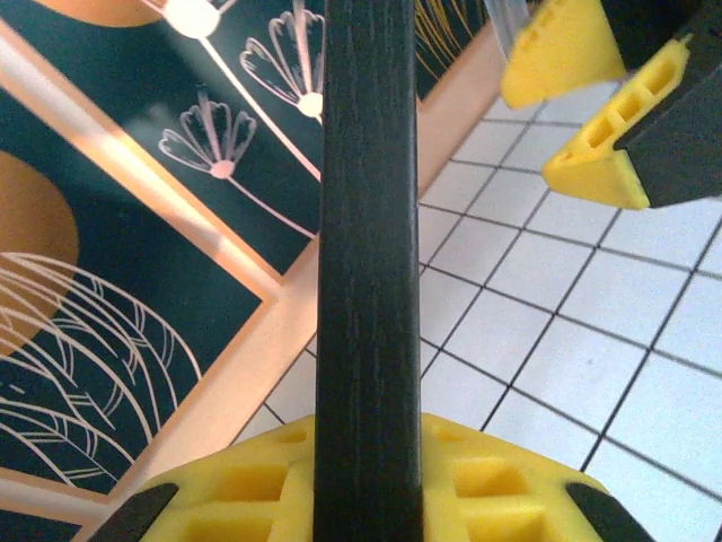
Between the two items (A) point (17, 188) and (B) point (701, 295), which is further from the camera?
(B) point (701, 295)

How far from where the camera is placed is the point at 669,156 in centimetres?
15.1

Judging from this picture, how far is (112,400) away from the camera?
52.2cm

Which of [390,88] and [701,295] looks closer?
[390,88]

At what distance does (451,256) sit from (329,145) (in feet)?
1.943

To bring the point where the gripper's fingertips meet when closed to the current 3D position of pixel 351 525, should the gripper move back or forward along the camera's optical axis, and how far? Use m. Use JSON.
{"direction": "back", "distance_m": 0.037}

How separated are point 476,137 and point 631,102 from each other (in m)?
0.641

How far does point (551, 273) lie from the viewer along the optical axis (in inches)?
21.29

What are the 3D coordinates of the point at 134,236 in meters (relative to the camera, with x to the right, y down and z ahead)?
(-0.246, -0.041, 0.488)

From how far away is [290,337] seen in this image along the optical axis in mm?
662

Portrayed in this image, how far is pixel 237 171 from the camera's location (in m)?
0.543

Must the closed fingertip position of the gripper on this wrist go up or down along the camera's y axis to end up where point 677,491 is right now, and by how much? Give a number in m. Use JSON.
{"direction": "down", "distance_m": 0.146}

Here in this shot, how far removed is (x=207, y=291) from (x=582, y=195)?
0.476m

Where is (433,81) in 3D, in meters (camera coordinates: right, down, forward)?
(0.119, -0.304, 0.705)

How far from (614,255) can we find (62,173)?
595 mm

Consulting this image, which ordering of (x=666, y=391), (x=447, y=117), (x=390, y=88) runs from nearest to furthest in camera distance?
(x=390, y=88), (x=666, y=391), (x=447, y=117)

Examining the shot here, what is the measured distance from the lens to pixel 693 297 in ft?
1.455

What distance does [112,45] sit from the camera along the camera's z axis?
0.427 metres

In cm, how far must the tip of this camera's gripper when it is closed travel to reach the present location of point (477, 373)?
45.1

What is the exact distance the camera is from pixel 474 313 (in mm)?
565

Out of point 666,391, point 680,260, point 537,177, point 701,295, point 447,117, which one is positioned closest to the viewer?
point 666,391

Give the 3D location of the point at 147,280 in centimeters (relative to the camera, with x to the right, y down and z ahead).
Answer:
(-24.3, 0.8, 51.0)

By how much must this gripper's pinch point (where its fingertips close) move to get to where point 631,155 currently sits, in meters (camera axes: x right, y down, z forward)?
(0.092, -0.075, 0.057)

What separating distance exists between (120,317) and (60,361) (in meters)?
0.073

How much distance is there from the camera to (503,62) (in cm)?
79.9

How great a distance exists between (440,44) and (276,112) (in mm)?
311

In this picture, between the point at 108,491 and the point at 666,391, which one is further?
the point at 108,491
